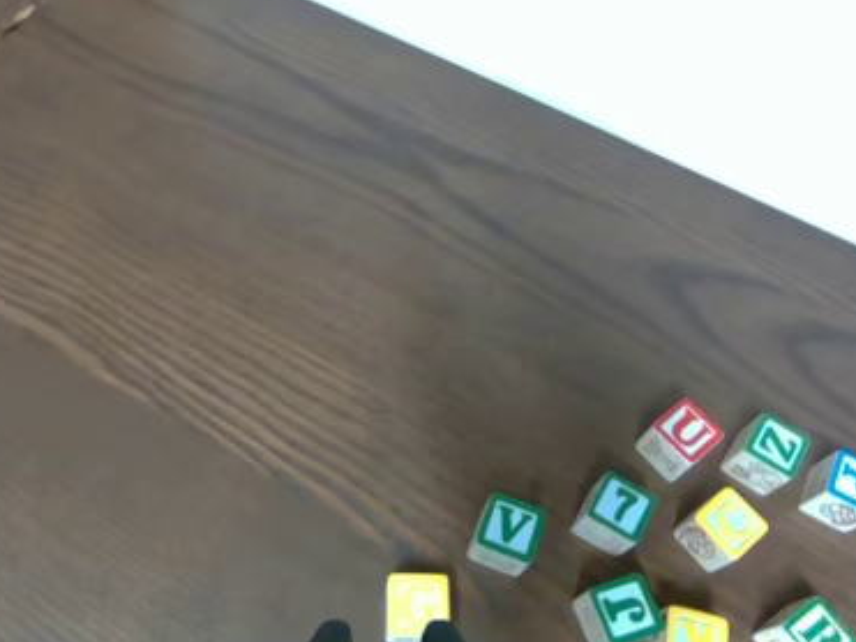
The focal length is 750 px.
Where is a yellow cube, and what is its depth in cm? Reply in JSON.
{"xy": [416, 592], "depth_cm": 37.0}
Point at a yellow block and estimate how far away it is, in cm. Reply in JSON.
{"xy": [730, 520], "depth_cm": 39.4}
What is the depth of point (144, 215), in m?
0.50
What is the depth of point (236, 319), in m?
0.47
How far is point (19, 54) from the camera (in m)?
0.56
